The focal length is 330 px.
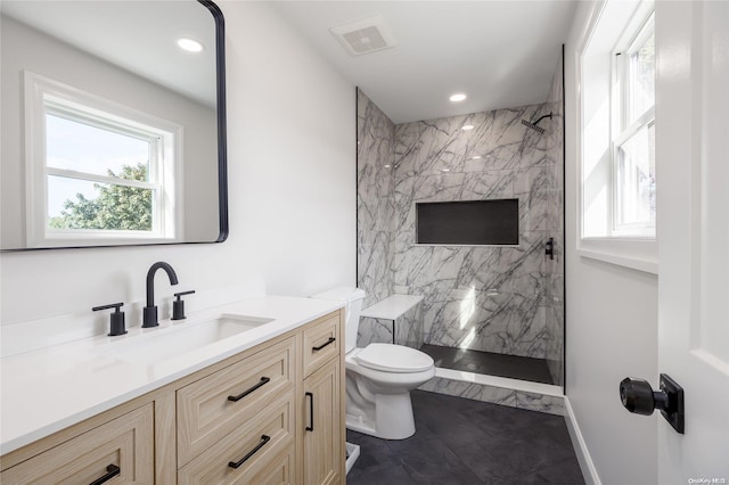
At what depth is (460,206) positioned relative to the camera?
3604mm

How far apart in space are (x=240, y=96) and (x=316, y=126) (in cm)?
69

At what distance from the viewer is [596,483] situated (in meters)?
1.50

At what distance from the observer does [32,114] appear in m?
0.91

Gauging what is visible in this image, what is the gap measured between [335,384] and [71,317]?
973 mm

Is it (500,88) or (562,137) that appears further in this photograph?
(500,88)

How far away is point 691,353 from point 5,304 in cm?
145

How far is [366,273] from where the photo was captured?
299cm

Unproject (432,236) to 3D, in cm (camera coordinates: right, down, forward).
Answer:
(77, -7, 372)

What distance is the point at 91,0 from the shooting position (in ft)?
3.46

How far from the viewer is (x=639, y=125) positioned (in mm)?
1271

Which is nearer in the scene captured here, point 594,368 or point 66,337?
point 66,337

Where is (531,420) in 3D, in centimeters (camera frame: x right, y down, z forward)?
(113, 121, 224)

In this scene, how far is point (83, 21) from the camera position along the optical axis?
1036 millimetres

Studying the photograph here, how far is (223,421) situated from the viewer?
0.88m

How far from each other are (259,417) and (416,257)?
286 centimetres

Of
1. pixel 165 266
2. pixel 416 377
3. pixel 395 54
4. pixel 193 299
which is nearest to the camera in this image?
pixel 165 266

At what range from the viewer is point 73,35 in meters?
1.01

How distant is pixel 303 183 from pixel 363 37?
101cm

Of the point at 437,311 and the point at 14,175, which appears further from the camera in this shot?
the point at 437,311

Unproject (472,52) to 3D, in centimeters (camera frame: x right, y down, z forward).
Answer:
(75, -133, 231)

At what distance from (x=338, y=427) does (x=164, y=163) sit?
133 cm

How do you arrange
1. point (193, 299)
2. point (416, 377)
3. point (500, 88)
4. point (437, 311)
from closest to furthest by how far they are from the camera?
point (193, 299)
point (416, 377)
point (500, 88)
point (437, 311)
